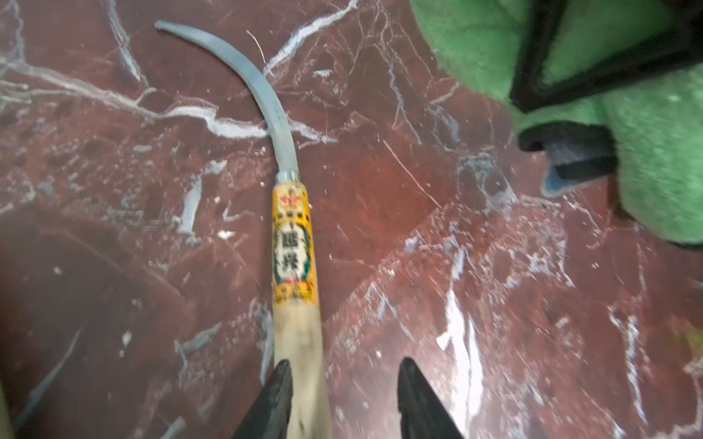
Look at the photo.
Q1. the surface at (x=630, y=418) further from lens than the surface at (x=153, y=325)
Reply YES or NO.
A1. YES.

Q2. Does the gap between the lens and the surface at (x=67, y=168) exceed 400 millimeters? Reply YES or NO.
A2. NO.

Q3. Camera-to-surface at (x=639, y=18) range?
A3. 90 millimeters.

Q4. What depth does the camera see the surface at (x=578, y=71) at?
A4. 111 millimeters.

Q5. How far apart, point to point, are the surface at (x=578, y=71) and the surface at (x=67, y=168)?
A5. 264 millimeters.

